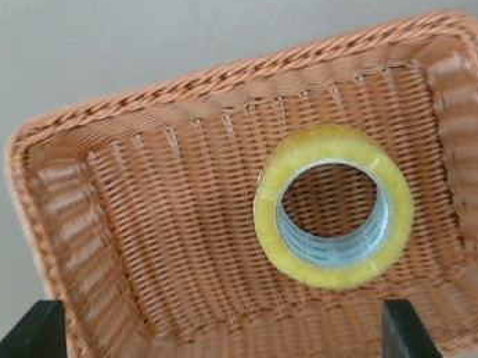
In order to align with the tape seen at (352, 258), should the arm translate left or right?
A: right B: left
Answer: A
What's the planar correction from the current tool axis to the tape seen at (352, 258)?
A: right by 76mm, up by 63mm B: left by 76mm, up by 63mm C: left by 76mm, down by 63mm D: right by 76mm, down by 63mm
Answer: D
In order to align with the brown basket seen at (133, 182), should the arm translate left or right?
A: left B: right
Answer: A
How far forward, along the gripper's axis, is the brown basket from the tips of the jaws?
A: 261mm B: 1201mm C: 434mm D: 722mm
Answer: A
